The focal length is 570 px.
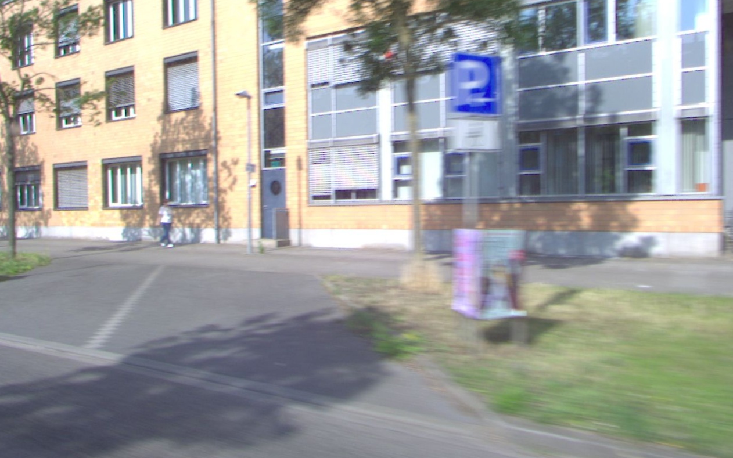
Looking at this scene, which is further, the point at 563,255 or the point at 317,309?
the point at 563,255

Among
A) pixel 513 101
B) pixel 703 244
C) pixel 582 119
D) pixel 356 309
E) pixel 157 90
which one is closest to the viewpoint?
pixel 356 309

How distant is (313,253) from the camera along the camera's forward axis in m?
16.1

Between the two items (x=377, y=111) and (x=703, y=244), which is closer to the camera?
(x=703, y=244)

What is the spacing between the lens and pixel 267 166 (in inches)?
782

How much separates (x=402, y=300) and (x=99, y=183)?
20230 millimetres

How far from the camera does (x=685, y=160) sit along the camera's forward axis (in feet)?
42.7

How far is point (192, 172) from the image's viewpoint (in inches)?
870

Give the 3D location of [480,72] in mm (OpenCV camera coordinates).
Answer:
(1154, -1523, 5729)

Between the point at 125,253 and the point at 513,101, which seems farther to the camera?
the point at 125,253

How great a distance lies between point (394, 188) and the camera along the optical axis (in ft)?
55.6

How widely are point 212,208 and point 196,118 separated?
10.8 ft

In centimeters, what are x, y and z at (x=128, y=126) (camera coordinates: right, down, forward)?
(-976, -407, 2332)

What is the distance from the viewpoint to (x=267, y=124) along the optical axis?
19.8 metres

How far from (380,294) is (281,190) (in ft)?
45.2

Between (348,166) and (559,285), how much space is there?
9345 mm

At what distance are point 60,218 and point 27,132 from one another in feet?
17.6

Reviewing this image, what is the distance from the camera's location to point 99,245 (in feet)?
70.2

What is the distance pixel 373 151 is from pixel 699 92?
854 cm

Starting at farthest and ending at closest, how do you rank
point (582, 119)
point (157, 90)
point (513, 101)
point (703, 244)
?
point (157, 90)
point (513, 101)
point (582, 119)
point (703, 244)

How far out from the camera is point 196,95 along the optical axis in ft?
70.4

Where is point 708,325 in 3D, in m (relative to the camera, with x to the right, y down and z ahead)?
(4.03, 1.09, 6.74)

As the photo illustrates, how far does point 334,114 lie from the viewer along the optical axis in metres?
18.0
